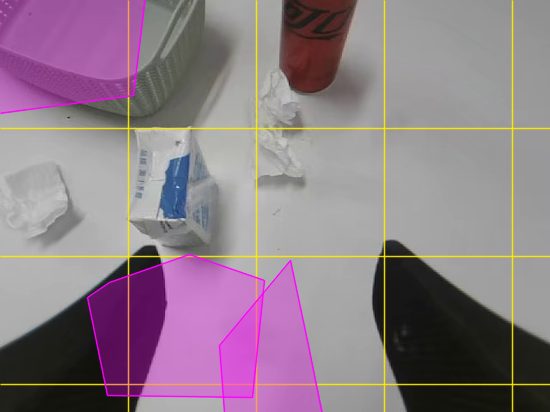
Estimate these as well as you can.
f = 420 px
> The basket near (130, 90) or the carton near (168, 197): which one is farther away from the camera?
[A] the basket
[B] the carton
[A] the basket
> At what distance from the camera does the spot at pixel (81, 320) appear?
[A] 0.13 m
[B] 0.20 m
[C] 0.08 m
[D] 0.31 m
[C] 0.08 m
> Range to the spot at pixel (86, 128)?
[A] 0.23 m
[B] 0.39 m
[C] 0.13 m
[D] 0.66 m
[B] 0.39 m
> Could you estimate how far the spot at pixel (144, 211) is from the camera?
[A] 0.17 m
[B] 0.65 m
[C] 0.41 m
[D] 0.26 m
[D] 0.26 m
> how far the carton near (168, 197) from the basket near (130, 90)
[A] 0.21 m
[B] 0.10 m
[B] 0.10 m
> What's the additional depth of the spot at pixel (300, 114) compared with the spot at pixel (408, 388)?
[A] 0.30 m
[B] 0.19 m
[A] 0.30 m
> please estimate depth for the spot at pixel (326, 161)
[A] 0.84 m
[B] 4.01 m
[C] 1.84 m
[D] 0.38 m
[D] 0.38 m
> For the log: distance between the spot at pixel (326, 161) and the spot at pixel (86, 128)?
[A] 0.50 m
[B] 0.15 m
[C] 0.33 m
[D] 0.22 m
[D] 0.22 m
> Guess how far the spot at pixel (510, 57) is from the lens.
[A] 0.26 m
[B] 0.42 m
[B] 0.42 m
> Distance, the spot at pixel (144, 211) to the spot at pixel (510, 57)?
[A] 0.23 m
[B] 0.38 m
[B] 0.38 m
